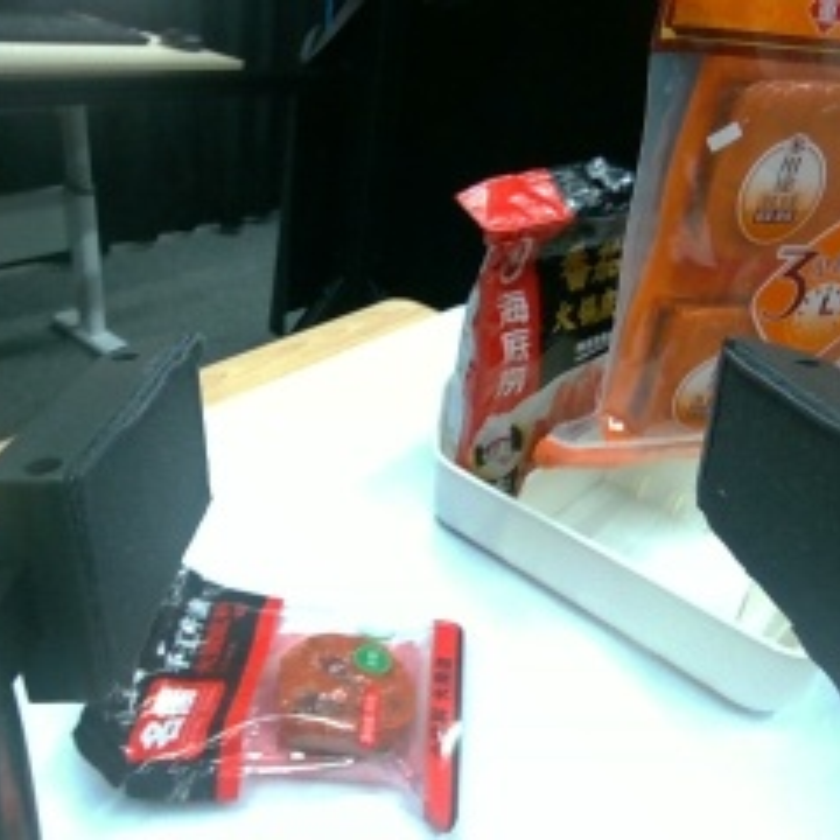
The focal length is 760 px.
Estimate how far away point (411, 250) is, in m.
1.653
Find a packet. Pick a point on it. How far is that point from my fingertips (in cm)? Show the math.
Where the fingertips would meet: pixel (442, 387), depth ~ 10.8 cm
Packet: pixel (547, 211), depth ~ 36.1 cm
Ahead = object depth - fingertip depth = 36.1 - 10.8 = 25.3 cm
Right of the fingertips ~ 6.1 cm
Down from the fingertips ~ -9.5 cm
Distance = sqrt(ahead**2 + right**2 + down**2) = sqrt(25.3**2 + 6.1**2 + (-9.5)**2) = 27.7 cm
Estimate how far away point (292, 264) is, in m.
1.650
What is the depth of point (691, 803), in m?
0.318
